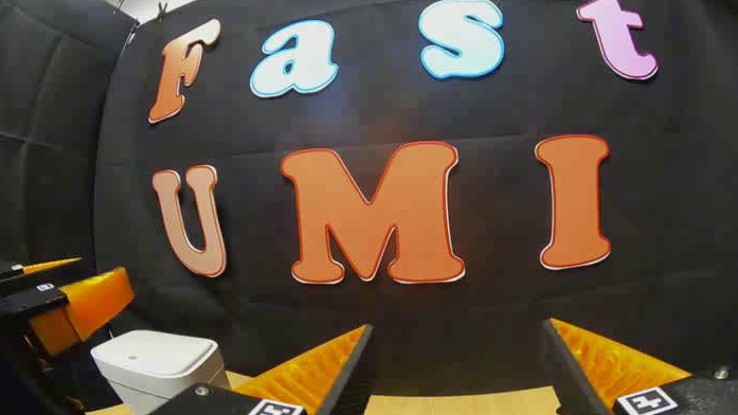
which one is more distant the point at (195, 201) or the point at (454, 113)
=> The point at (195, 201) is the more distant one.
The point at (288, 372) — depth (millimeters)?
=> Somewhere near 112 mm.
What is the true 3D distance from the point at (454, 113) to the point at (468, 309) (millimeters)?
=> About 438 mm apart.
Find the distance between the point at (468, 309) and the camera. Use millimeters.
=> About 618 mm from the camera.
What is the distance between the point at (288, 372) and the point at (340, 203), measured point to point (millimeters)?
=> About 550 mm.
